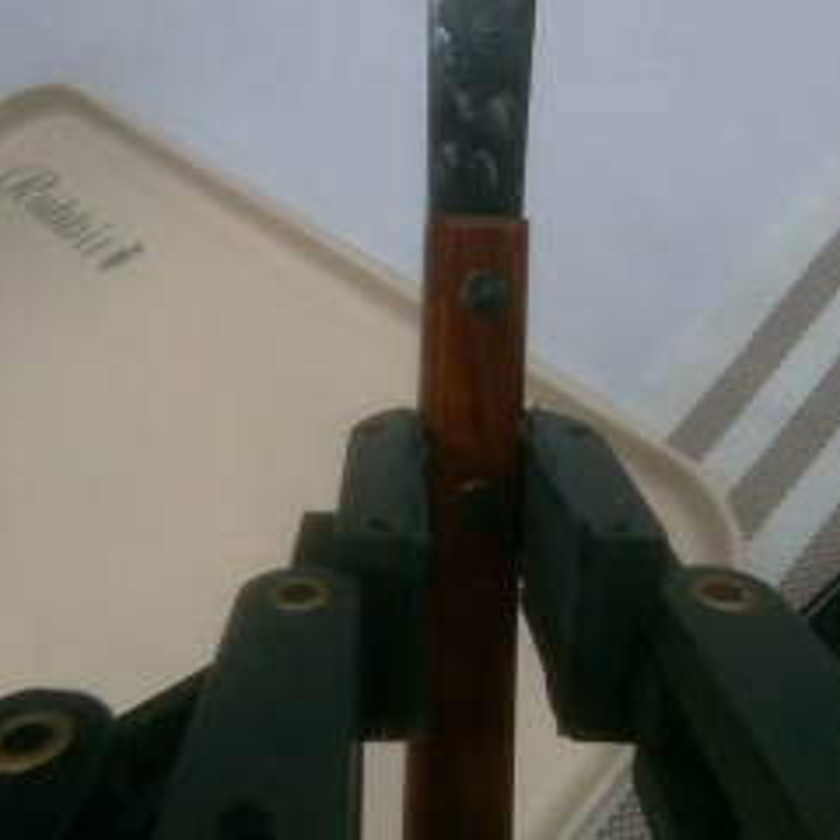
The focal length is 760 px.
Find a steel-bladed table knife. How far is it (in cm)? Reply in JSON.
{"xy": [474, 351], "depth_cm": 8.1}
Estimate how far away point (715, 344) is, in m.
0.230
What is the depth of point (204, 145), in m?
0.328
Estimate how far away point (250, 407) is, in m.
0.251
